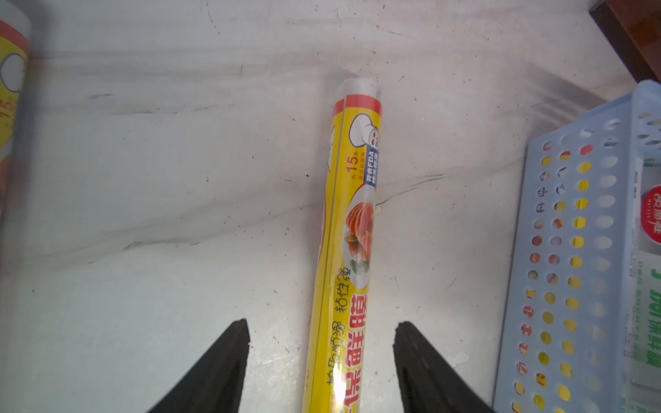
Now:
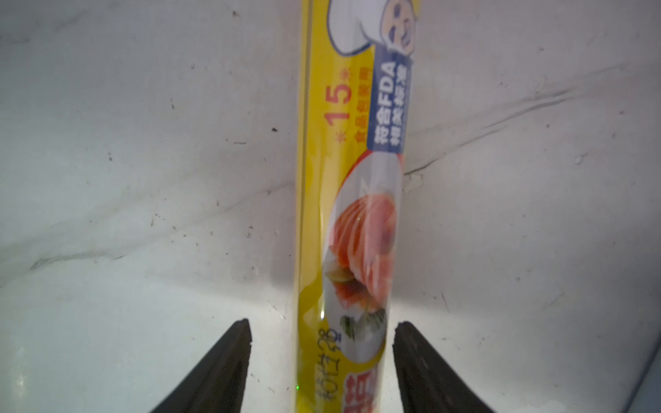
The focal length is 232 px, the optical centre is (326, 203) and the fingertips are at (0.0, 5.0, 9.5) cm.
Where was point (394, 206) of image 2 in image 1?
[373, 211]
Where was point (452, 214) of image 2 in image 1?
[397, 229]
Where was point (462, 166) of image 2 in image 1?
[401, 204]
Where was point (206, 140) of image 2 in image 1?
[268, 176]
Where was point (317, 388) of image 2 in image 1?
[335, 305]
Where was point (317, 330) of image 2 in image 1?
[337, 269]
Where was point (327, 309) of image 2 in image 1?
[344, 257]
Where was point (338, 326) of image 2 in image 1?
[349, 266]
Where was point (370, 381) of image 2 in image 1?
[363, 302]
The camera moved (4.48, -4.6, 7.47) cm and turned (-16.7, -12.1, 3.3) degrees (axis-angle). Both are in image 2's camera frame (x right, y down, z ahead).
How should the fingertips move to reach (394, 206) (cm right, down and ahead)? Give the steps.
In image 1: (373, 211)
Lens distortion: small
Corrected for the turn = (373, 211) rotated by (16.7, 12.1, -3.3) degrees = (429, 135)
Disparity in y = 135 - 206 = -71 px
Pixels from centre = 135 - 203 = -68 px
Depth = (focal length · move down - pixels from centre · move ahead) / disparity = (232 · (-4.6) - (-68) · 7.47) / (-71) = (-1067.2 - (-507.96)) / (-71) = -559.24 / (-71) = 7.9 cm
Right of the camera = (x - centre x) · depth / focal length = (394 - 326) · 7.9 / 232 = 2.3 cm
Down from the camera = (y - centre y) · depth / focal length = (206 - 203) · 7.9 / 232 = 0.1 cm
From the fingertips = (right, down, depth) - fingertips = (2.3, 0.1, 7.9) - (0.0, 5.0, 9.5) = (2.3, -4.9, -1.6) cm
Is that point where the fingertips would close? no
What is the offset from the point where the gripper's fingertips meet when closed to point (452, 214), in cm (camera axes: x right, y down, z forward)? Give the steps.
In image 1: (397, 229)
Lens distortion: small
Corrected for the turn = (397, 229) rotated by (16.7, 12.1, -3.3) degrees = (456, 154)
Disparity in y = 154 - 214 = -60 px
Pixels from centre = 154 - 203 = -49 px
Depth = (focal length · move down - pixels from centre · move ahead) / disparity = (232 · (-4.6) - (-49) · 7.47) / (-60) = (-1067.2 - (-366.03)) / (-60) = -701.17 / (-60) = 11.7 cm
Right of the camera = (x - centre x) · depth / focal length = (452 - 326) · 11.7 / 232 = 6.4 cm
Down from the camera = (y - centre y) · depth / focal length = (214 - 203) · 11.7 / 232 = 0.6 cm
From the fingertips = (right, down, depth) - fingertips = (6.4, 0.6, 11.7) - (0.0, 5.0, 9.5) = (6.4, -4.4, 2.2) cm
Is that point where the fingertips would close? no
